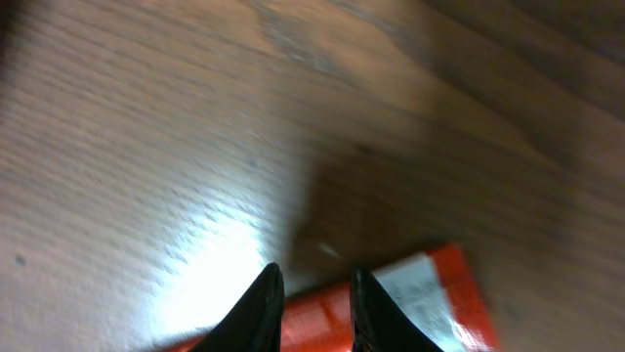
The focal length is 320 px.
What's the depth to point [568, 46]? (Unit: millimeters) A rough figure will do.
approx. 96 mm

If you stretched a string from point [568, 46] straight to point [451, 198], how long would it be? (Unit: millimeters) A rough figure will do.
approx. 58 mm

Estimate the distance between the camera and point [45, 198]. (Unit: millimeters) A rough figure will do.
approx. 112 mm

